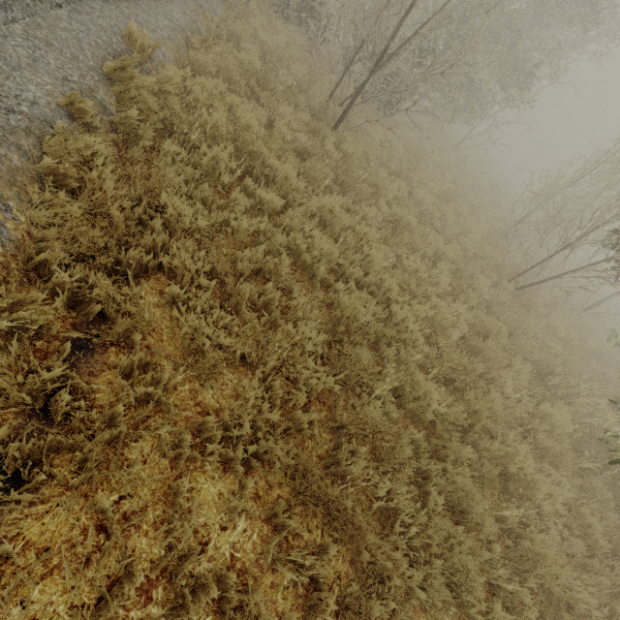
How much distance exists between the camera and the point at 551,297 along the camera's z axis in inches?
456

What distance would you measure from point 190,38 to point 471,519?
9676 millimetres

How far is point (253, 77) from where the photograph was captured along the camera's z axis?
711 centimetres

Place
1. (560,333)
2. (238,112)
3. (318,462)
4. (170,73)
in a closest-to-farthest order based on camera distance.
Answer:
1. (318,462)
2. (170,73)
3. (238,112)
4. (560,333)

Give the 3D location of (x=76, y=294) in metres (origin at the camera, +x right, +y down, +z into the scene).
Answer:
(-2.06, -0.13, 2.73)

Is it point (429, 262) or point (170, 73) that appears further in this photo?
point (429, 262)

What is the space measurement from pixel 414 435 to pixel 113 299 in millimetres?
3856

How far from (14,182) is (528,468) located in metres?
6.90

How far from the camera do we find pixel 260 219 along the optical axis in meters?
4.45

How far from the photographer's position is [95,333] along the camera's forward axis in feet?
8.61

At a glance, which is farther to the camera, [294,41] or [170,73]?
[294,41]

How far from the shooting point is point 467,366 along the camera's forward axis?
5.31 m

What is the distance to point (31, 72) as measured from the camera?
10.9 feet

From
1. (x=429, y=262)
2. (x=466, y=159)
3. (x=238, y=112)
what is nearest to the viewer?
(x=238, y=112)

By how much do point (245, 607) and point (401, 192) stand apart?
356 inches

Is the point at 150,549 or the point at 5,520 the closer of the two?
the point at 5,520

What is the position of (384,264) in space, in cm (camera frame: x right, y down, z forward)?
(136, -82, 567)

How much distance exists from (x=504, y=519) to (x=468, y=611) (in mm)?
1437

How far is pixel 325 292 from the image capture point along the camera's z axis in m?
5.06

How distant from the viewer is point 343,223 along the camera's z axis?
5840 millimetres

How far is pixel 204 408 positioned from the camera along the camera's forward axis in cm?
300

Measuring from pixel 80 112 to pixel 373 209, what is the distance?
17.6 ft

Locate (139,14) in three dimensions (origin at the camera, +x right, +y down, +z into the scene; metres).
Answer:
(-3.00, -5.20, 5.45)
